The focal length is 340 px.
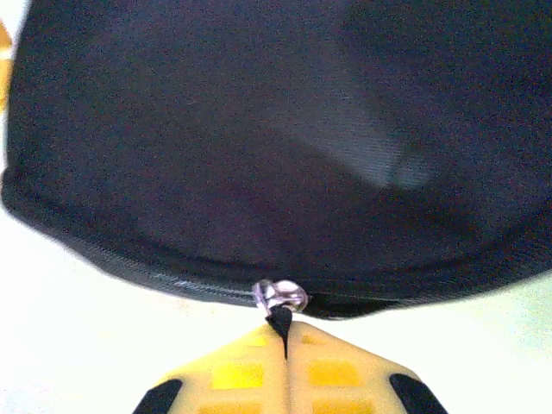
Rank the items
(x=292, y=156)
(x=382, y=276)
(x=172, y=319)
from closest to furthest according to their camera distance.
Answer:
(x=382, y=276), (x=292, y=156), (x=172, y=319)

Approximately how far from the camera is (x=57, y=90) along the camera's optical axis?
0.601 feet

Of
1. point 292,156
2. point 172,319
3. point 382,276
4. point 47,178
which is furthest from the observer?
point 172,319

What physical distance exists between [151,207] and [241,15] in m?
0.106

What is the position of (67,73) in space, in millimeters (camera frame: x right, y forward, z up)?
(-117, 185, 74)

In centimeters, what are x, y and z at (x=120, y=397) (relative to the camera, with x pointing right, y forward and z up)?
(-10.8, 22.6, -12.9)

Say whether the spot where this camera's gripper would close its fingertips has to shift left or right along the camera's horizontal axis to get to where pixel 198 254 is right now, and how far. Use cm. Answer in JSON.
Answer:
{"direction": "left", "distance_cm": 3.6}

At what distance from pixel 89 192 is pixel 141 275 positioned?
5.3 centimetres

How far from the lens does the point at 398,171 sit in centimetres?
13.9

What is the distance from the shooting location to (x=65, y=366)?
244mm

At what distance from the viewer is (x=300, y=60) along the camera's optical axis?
0.516 ft

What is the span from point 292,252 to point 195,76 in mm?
102

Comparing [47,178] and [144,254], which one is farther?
[47,178]

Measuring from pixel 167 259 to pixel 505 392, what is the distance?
0.164 metres

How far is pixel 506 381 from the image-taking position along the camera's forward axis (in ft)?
0.500

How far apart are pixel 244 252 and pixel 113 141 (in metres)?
0.092

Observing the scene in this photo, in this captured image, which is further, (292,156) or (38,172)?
(38,172)

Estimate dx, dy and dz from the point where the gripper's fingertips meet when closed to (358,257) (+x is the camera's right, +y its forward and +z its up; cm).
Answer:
(3.0, 4.2, 1.6)

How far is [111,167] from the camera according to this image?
6.61 inches

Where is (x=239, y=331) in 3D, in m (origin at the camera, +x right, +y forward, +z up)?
(-0.023, 0.198, -0.073)

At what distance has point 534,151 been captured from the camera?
0.136 meters

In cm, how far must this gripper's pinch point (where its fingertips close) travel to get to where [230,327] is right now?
11.7

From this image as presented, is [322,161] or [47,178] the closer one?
[322,161]

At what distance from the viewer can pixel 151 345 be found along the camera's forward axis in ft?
0.719

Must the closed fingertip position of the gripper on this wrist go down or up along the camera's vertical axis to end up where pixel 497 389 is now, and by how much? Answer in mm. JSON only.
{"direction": "down", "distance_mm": 48}

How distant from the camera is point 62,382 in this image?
0.245 metres

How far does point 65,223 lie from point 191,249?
0.065 m
